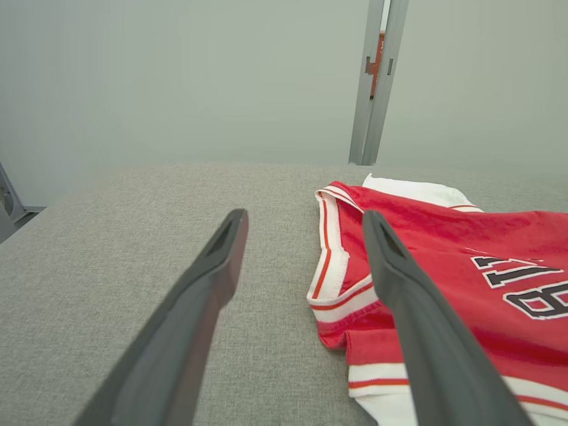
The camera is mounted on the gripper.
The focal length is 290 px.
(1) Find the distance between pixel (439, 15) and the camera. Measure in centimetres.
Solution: Roughly 57.1 centimetres
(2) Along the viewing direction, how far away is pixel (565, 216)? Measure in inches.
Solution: Roughly 10.6 inches
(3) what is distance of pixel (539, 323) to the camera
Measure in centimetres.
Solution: Roughly 18.2 centimetres
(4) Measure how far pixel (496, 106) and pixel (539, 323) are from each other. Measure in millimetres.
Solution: Roughly 689 millimetres
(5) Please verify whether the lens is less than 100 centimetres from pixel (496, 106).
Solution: Yes
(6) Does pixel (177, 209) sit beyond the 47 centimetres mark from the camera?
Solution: No
